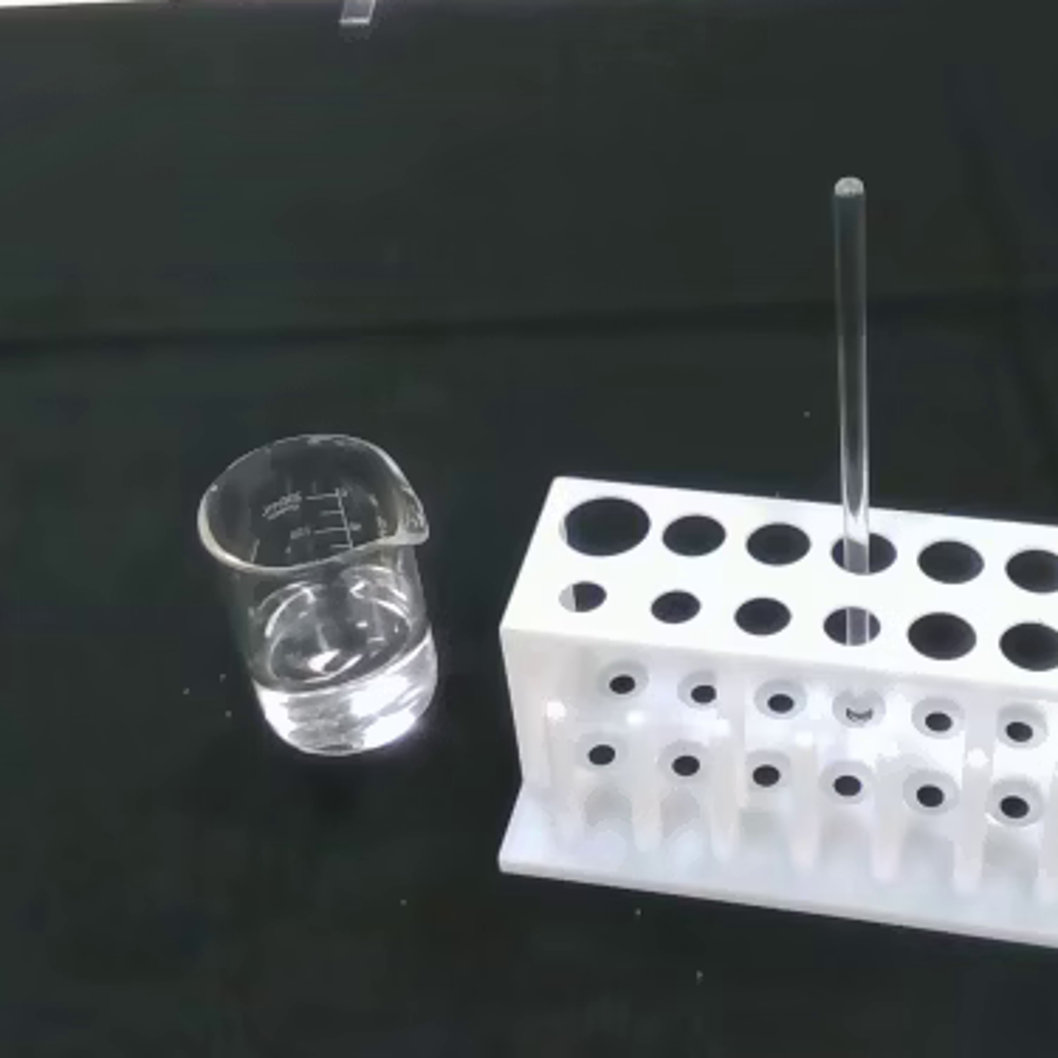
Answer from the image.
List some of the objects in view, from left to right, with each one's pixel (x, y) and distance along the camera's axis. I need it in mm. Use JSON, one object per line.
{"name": "glass beaker", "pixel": [314, 540], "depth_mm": 628}
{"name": "glass stirring rod", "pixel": [847, 198], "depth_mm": 441}

